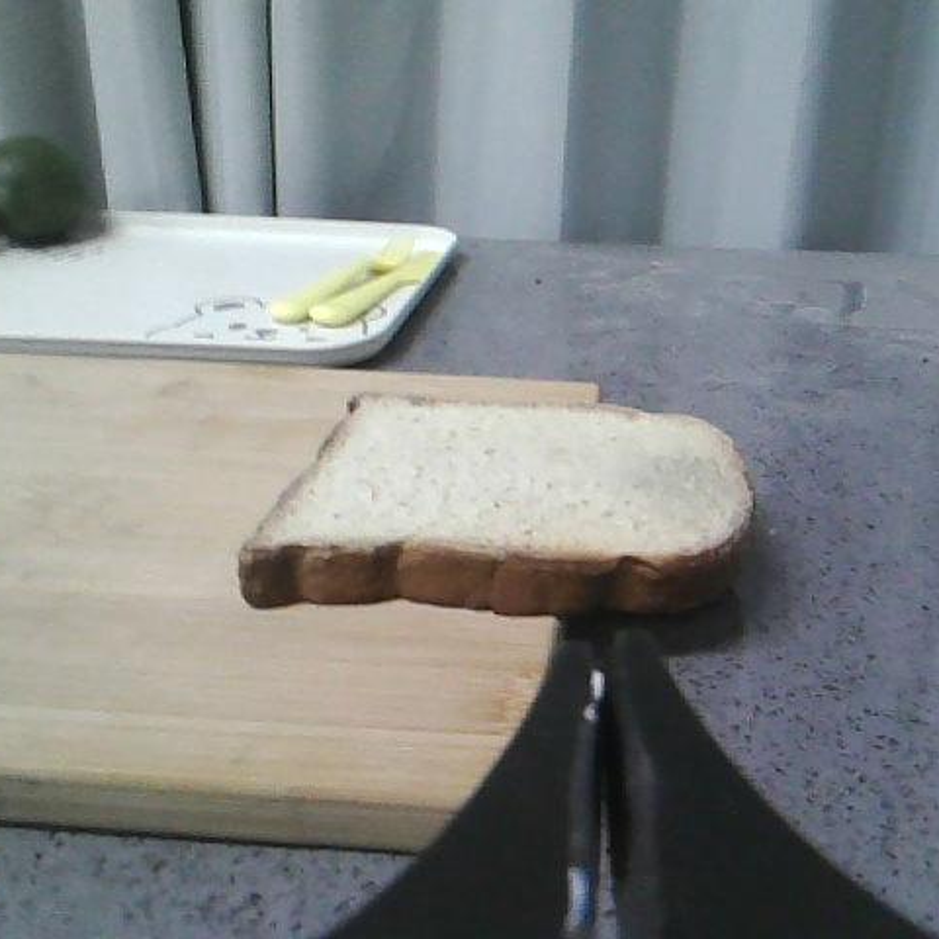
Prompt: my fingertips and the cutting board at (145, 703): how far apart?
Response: Looks like 15.2 cm.

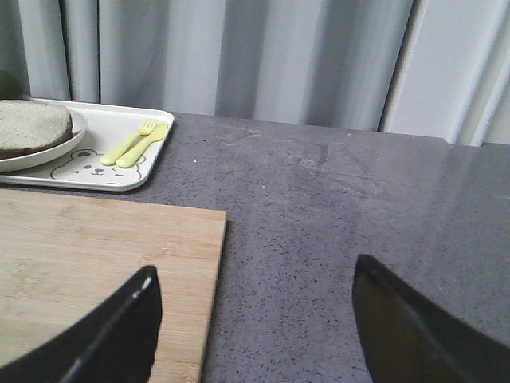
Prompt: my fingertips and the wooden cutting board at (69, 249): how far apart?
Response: Looks like 32.2 cm.

